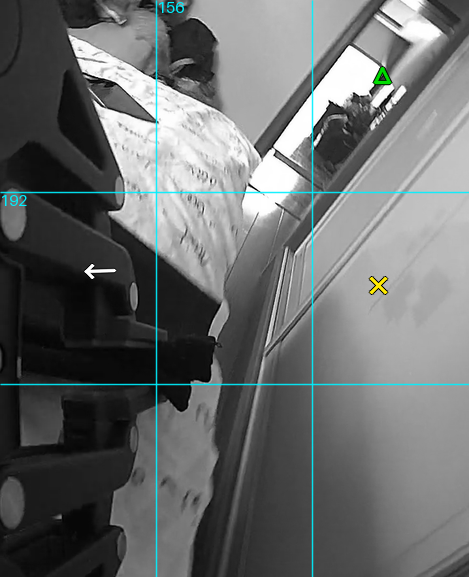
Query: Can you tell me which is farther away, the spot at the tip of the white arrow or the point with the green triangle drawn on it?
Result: the point with the green triangle drawn on it
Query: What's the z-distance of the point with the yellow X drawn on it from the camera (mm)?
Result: 803mm
